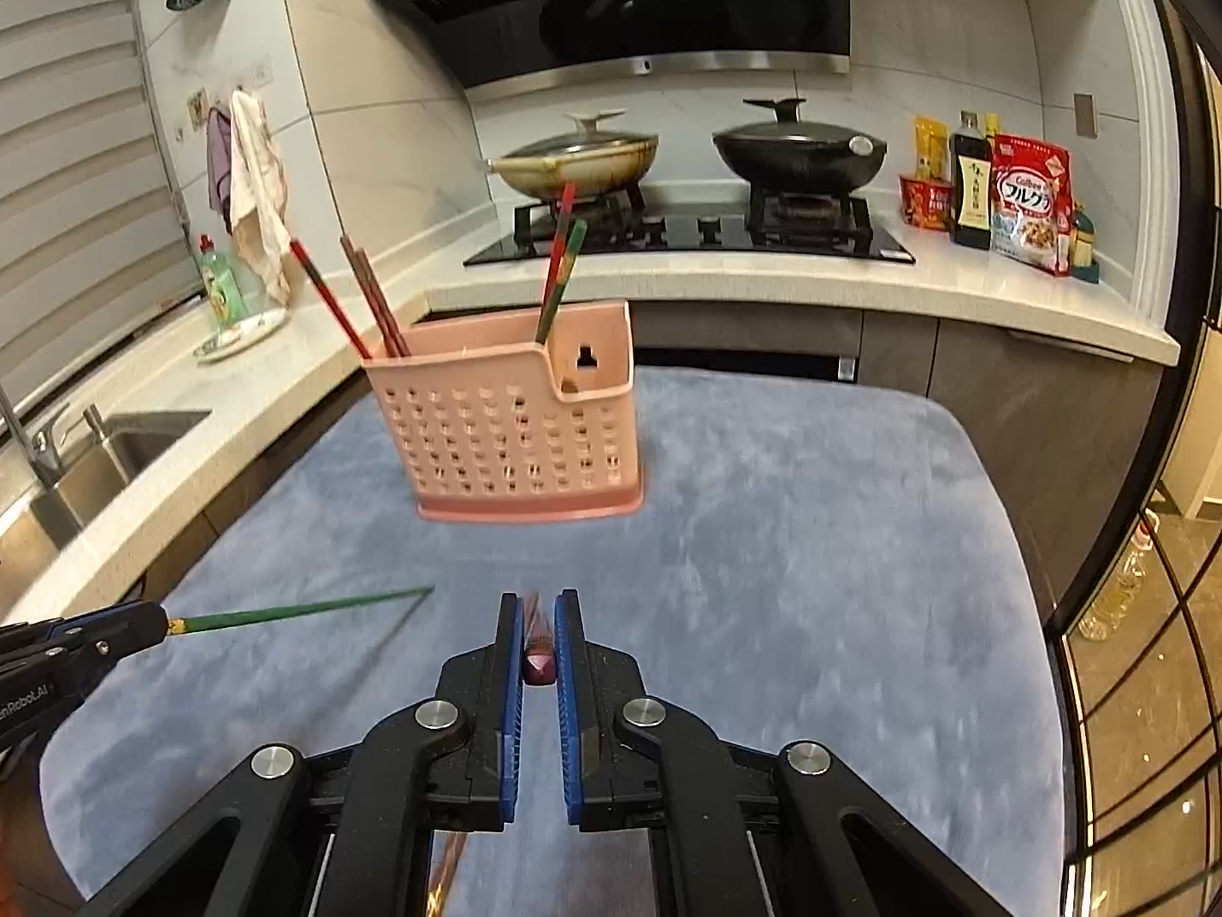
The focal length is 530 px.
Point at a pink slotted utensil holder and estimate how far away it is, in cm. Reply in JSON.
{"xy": [506, 428], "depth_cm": 36.3}
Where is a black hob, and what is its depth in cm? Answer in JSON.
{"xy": [777, 223], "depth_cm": 79.4}
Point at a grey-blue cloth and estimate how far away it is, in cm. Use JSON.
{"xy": [820, 570], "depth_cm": 31.9}
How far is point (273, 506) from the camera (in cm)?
49.1
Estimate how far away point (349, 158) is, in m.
0.785
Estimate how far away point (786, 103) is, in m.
0.654
